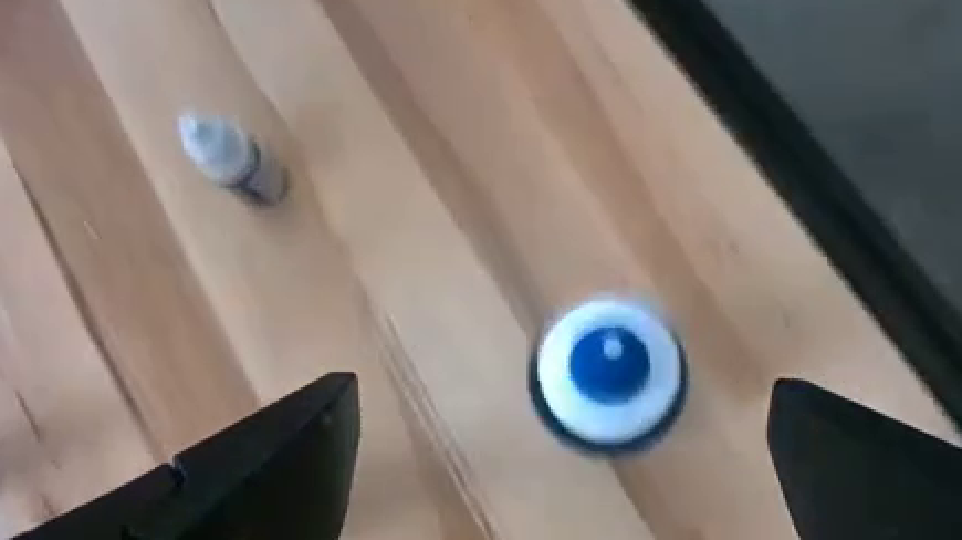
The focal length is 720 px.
Please find the distance between the blue-capped food coloring bottle located at (609, 372) and the gripper's fingertips. Measure in mm. Answer: Around 23 mm.
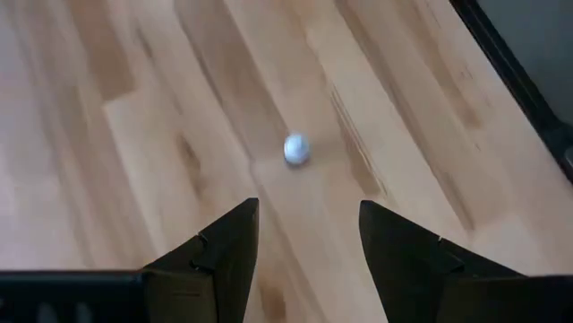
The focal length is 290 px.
Please find the distance between the black frame rail located at (529, 90) and the gripper's fingertips. Measure in mm. Answer: Around 246 mm.
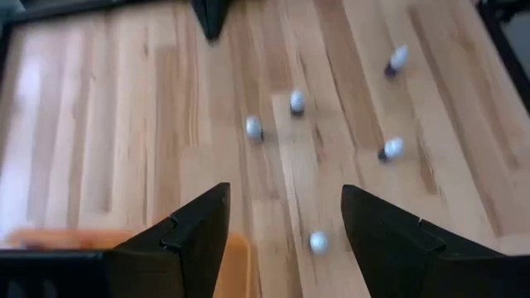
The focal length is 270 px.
Please find the distance between the food coloring bottles located at (296, 101) and the gripper's fingertips. Measure in mm. Answer: Around 226 mm.
